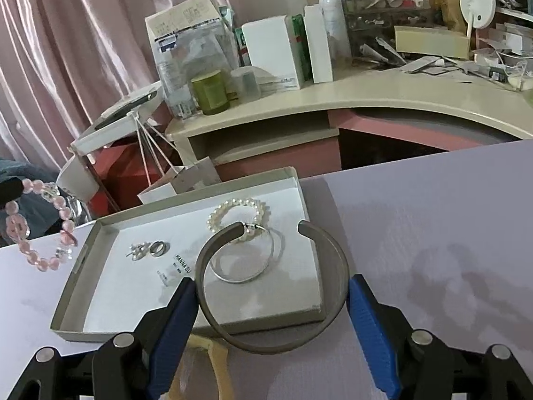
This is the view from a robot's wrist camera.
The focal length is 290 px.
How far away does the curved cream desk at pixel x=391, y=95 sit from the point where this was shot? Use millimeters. 539
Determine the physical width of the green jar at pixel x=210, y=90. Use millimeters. 78
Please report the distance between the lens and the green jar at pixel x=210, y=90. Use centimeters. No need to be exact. 62
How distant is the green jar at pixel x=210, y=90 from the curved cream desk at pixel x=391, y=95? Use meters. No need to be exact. 0.41
